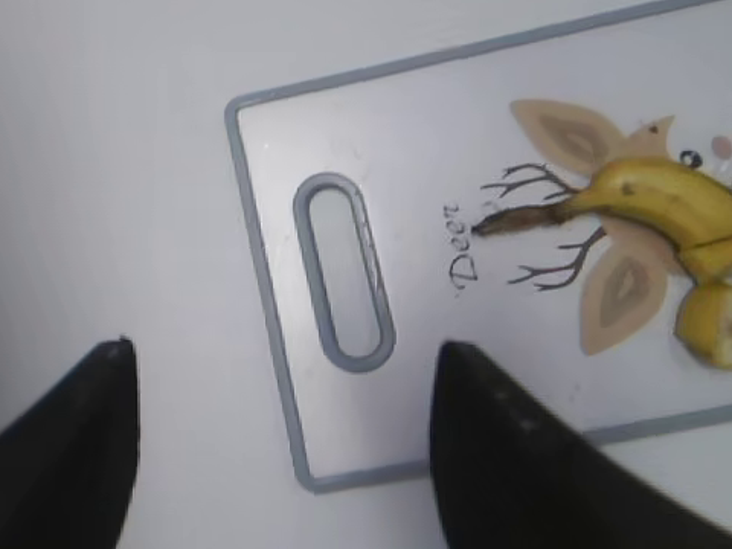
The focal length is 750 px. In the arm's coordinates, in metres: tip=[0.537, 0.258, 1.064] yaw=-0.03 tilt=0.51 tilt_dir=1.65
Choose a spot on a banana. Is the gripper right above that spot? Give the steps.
Banana: at (714, 325)
Spot straight below the gripper: (305, 340)
Gap right in the picture ≈ 0.200 m
Gap up in the picture ≈ 0.012 m
Picture right, in the arm's axes = (cos(yaw), sin(yaw)) = (cos(-0.03), sin(-0.03)) = (1.000, -0.030)
Picture up, in the arm's axes = (-sin(yaw), cos(yaw)) = (0.030, 1.000)
Move = gap right * picture right + gap up * picture up = 0.200 * (1.000, -0.030) + 0.012 * (0.030, 1.000) = (0.200, 0.006) m
Target = tip + move = (0.537, 0.258) + (0.200, 0.006) = (0.737, 0.264) m
Length of the move = sqrt(0.200^2 + 0.006^2) = 0.200 m
Lined up (within 0.02 m)? 0.200 >= 0.02, so no
